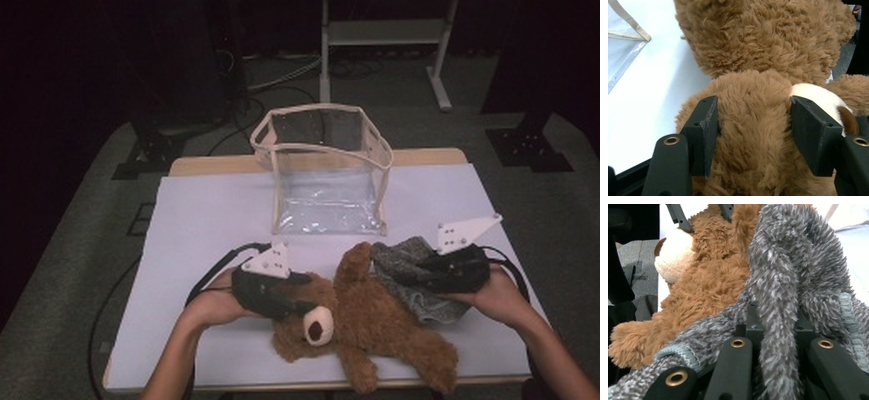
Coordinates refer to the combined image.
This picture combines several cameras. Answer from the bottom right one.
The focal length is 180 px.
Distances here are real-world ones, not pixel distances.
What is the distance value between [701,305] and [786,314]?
0.097 m

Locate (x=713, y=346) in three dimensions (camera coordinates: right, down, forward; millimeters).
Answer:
(-12, 22, 88)

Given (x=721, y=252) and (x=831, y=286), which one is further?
(x=721, y=252)

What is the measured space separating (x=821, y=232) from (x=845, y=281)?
0.034 metres

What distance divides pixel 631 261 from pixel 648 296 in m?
1.242

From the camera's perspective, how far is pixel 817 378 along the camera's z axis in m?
0.060

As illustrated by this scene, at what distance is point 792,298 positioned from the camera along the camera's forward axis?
7.9 cm

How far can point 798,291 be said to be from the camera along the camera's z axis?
3.78 inches

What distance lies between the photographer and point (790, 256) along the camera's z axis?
9.1 centimetres

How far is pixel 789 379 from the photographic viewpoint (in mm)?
62

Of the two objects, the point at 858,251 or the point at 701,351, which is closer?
the point at 701,351

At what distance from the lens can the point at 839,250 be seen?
103mm

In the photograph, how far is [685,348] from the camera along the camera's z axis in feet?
0.277

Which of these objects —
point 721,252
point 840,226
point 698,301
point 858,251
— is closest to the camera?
point 698,301

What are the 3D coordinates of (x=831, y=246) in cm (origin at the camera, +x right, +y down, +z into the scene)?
(5.6, -3.3, 10.1)

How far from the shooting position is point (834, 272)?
0.104 m

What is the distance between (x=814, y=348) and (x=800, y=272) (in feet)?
0.145
